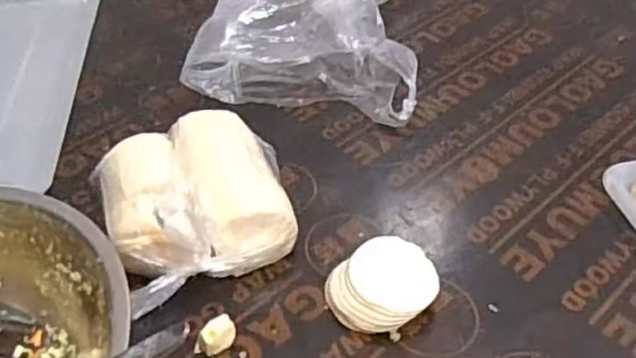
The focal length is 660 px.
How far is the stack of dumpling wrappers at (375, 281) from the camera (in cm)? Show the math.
Edge pixels: (420, 246), (343, 326)
Real span: about 7.6 cm
Apparent span = sqrt((420 - 343)^2 + (326 - 246)^2) = 111 px
Depth = focal length * real span / apparent span = 660 * 7.6 / 111 = 45.2 cm
